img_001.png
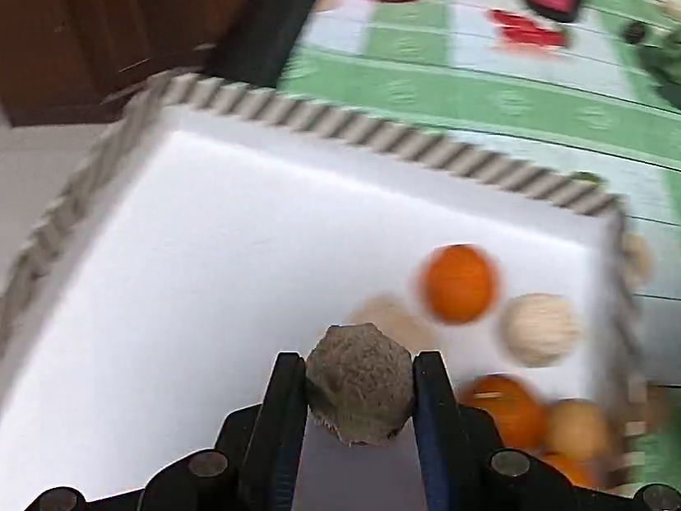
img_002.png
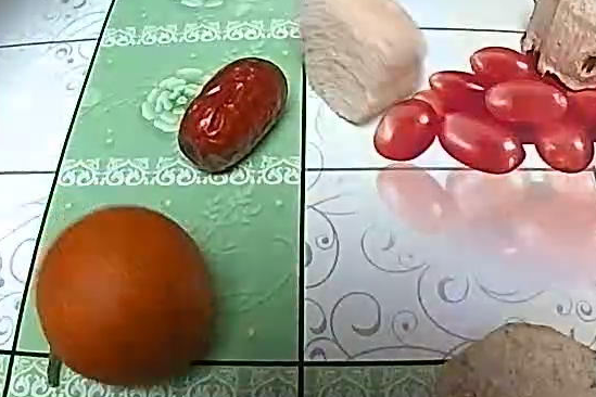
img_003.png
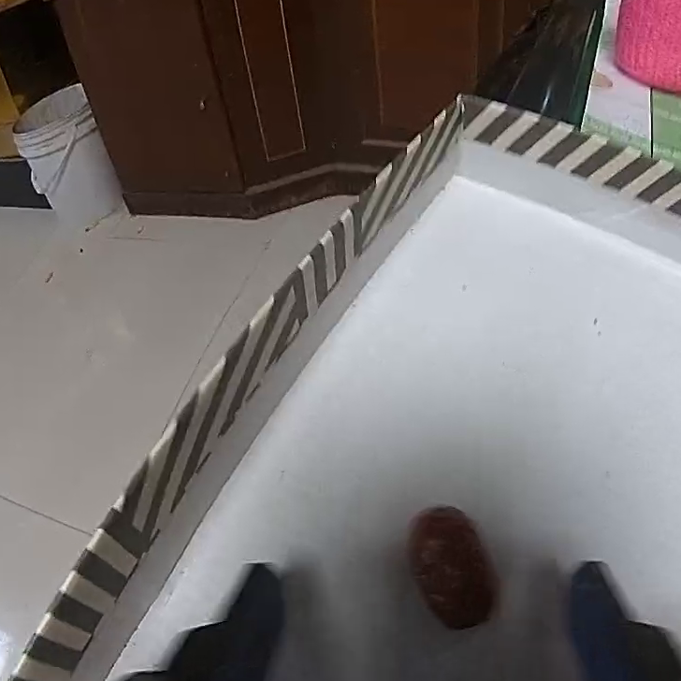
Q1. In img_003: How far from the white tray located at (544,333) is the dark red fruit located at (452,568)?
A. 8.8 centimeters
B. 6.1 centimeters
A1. A. 8.8 centimeters

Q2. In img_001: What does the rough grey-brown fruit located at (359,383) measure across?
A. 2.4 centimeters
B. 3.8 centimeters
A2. A. 2.4 centimeters

